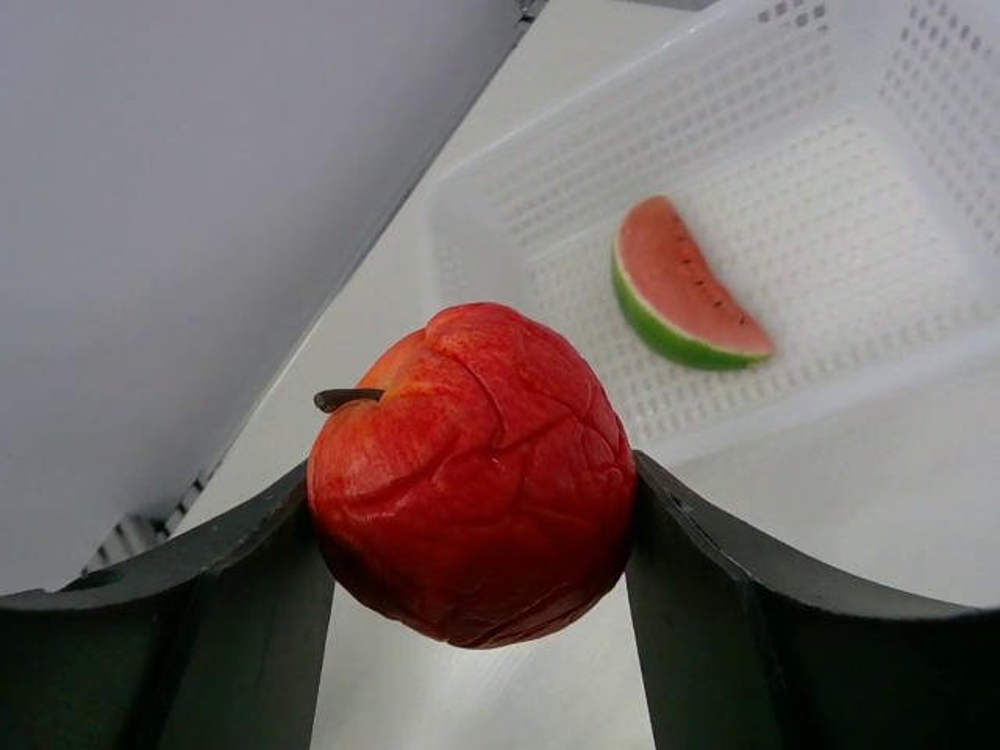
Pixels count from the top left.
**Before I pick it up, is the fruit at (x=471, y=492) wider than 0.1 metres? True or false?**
False

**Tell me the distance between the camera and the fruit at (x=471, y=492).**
It's 0.097 metres away.

